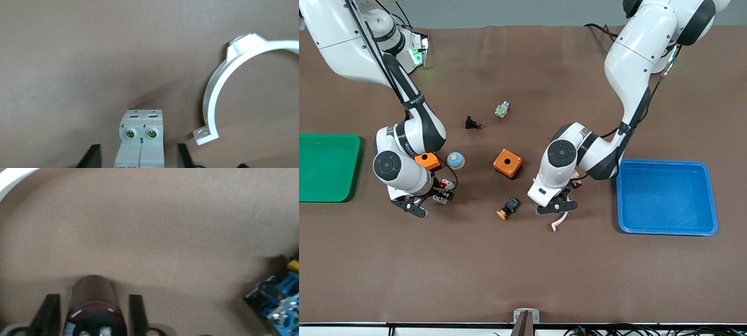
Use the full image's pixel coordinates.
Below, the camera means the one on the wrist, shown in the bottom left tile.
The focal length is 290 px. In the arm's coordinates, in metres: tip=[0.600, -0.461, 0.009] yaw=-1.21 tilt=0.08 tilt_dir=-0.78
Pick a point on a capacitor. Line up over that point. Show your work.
Capacitor: at (95, 322)
Going straight down, the gripper lands at: (93, 321)
Gap right in the picture ≈ 0.002 m
Gap up in the picture ≈ 0.015 m
Picture right, in the arm's axes = (cos(yaw), sin(yaw)) = (cos(-1.21), sin(-1.21)) = (0.353, -0.936)
Picture up, in the arm's axes = (-sin(yaw), cos(yaw)) = (0.936, 0.353)
Move = gap right × picture right + gap up × picture up = 0.002 × (0.353, -0.936) + 0.015 × (0.936, 0.353) = (0.015, 0.003) m
New position = tip + move = (0.600, -0.461) + (0.015, 0.003) = (0.615, -0.458) m
Distance to move = √(0.015² + 0.003²) = 0.015 m
Lined up before the move (within 0.02 m)? 0.015 < 0.02, so yes
